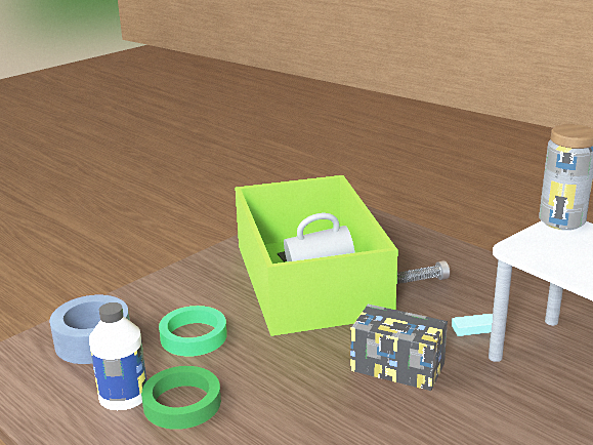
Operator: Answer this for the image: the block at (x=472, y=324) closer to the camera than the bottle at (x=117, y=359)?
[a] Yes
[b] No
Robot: [b]
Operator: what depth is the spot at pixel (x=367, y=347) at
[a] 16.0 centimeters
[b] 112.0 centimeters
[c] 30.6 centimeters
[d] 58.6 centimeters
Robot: [b]
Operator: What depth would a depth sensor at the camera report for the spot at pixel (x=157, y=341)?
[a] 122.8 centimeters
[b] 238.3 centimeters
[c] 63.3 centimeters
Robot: [a]
